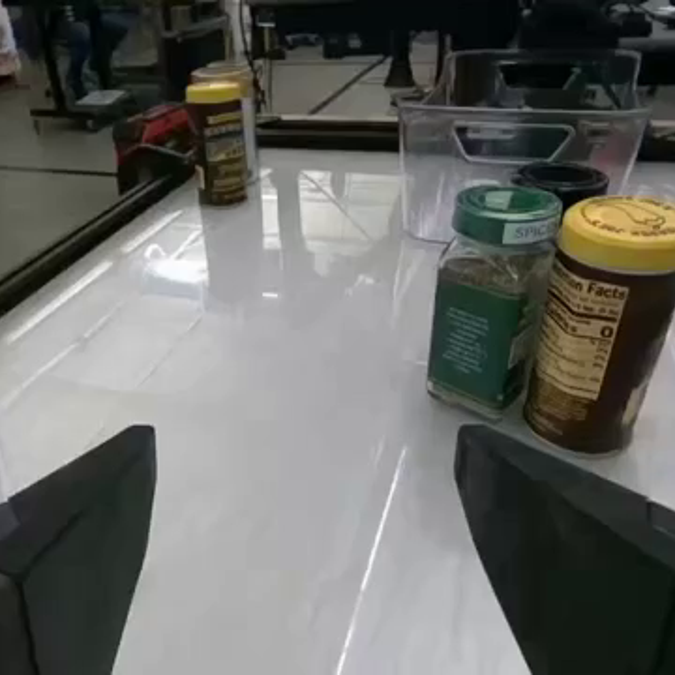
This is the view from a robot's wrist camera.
If the camera were pointing due south, would the green-lidded jar at [495, 263] be west or east of the yellow-lidded spice jar at [629, 235]? -> east
To centre the green lid, which direction would be productive to pan, left or right? -> right
If this image were split down the middle into two tiles, which tile would hold the green-lidded jar at [495, 263], left or right? -> right
A speaker who always confuses left and right asks for 'the right one' of the green lid and the yellow-lidded spice jar at [629, 235] in this picture. Which do they actually want, the green lid or the yellow-lidded spice jar at [629, 235]? -> the green lid
